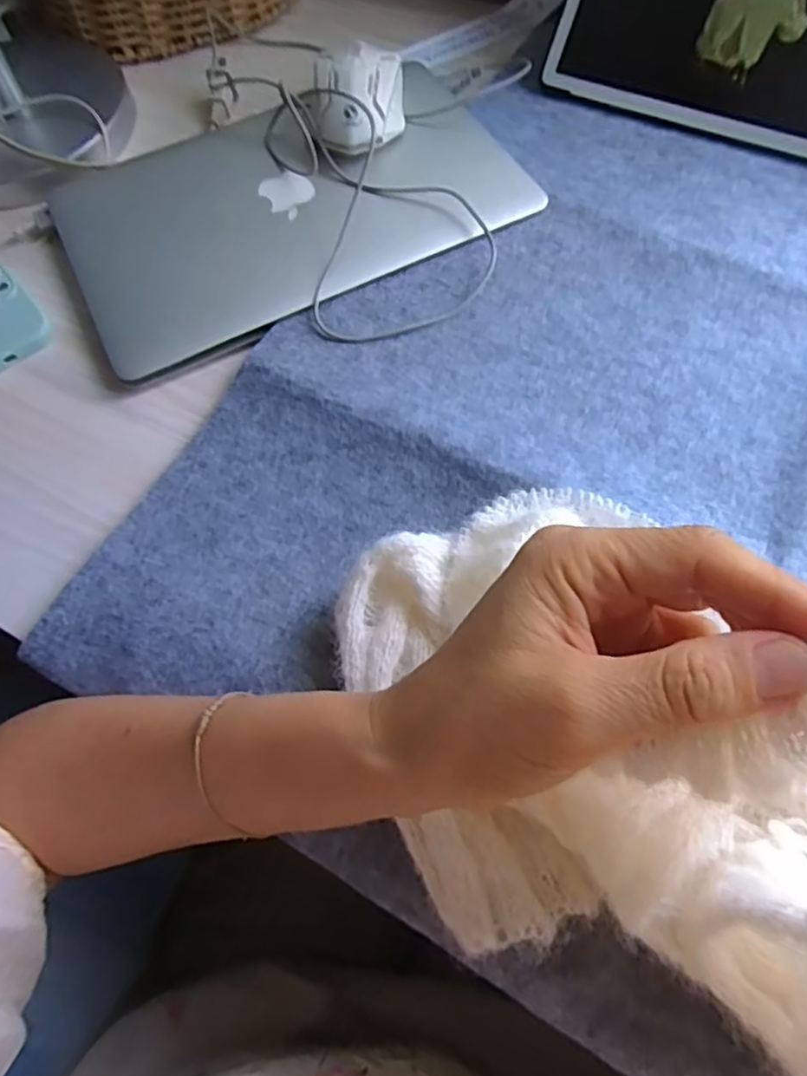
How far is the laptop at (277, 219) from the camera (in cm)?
44.1
